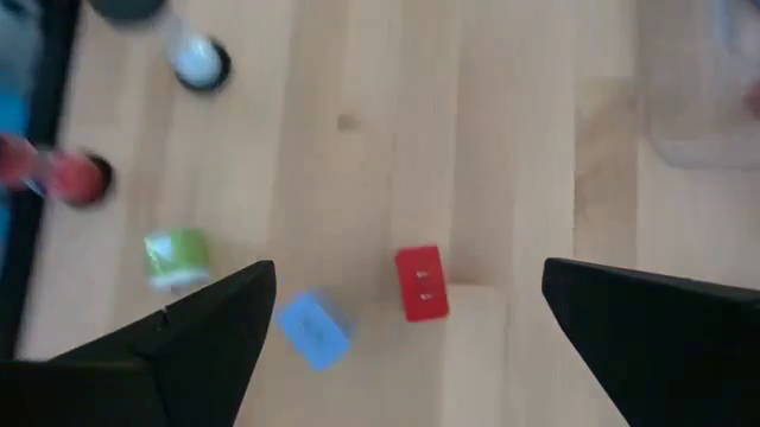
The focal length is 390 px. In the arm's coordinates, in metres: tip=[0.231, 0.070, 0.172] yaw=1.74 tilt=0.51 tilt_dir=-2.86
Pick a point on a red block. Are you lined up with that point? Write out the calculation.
Red block: pixel (418, 260)
Where the gripper would land: (408, 269)
Offset right in the picture ≈ 0.006 m
Offset up in the picture ≈ 0.006 m
Picture right, in the arm's axes = (cos(yaw), sin(yaw)) = (cos(1.74), sin(1.74)) = (-0.168, 0.986)
Picture up, in the arm's axes = (-sin(yaw), cos(yaw)) = (-0.986, -0.168)
Move = offset right · picture right + offset up · picture up = 0.006 · (-0.168, 0.986) + 0.006 · (-0.986, -0.168) = (-0.007, 0.005) m
Target = tip + move = (0.231, 0.070) + (-0.007, 0.005) = (0.224, 0.075) m
Distance to move = √((-0.007)² + 0.005²) = 0.009 m
Lined up (within 0.02 m)? 0.009 < 0.02, so yes
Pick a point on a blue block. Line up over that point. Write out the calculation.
Blue block: pixel (306, 320)
Where the gripper would land: (408, 269)
Offset right in the picture ≈ -0.064 m
Offset up in the picture ≈ -0.033 m
Picture right, in the arm's axes = (cos(yaw), sin(yaw)) = (cos(1.74), sin(1.74)) = (-0.168, 0.986)
Picture up, in the arm's axes = (-sin(yaw), cos(yaw)) = (-0.986, -0.168)
Move = offset right · picture right + offset up · picture up = -0.064 · (-0.168, 0.986) + (-0.033) · (-0.986, -0.168) = (0.043, -0.058) m
Target = tip + move = (0.231, 0.070) + (0.043, -0.058) = (0.274, 0.012) m
Distance to move = √(0.043² + (-0.058)²) = 0.072 m
Lined up to begin with (within 0.02 m)? 0.072 ≥ 0.02, so no
